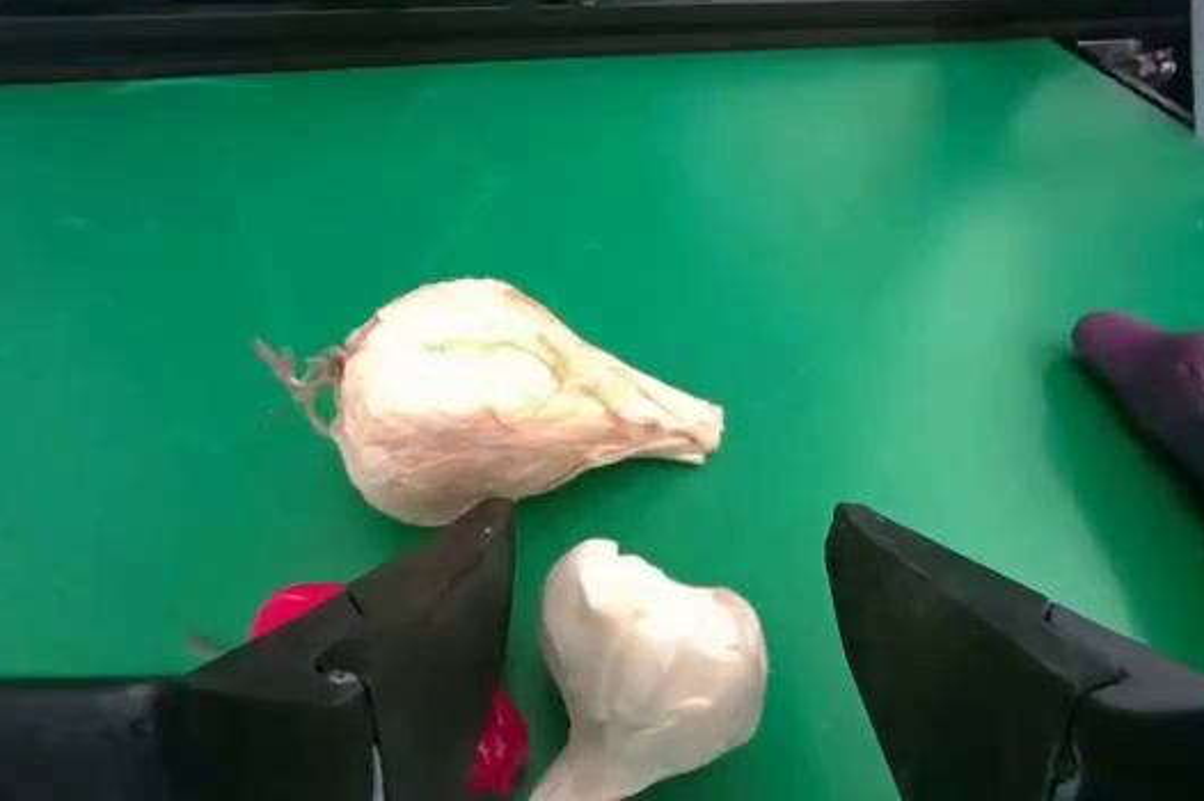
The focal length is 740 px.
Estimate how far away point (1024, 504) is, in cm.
15.0
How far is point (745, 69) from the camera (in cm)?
26.2
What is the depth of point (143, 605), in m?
0.118
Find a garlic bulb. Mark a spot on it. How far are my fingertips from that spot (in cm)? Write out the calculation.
Where the fingertips would meet: at (677, 525), depth: about 11.0 cm
Garlic bulb: at (651, 639), depth: about 9.5 cm
Forward = object depth - fingertip depth = 9.5 - 11.0 = -1.5 cm
Right of the fingertips: about -0.5 cm
Down from the fingertips: about 1.2 cm
Total distance = sqrt(forward^2 + right^2 + down^2) = sqrt((-1.5)^2 + (-0.5)^2 + 1.2^2) = 2.0 cm
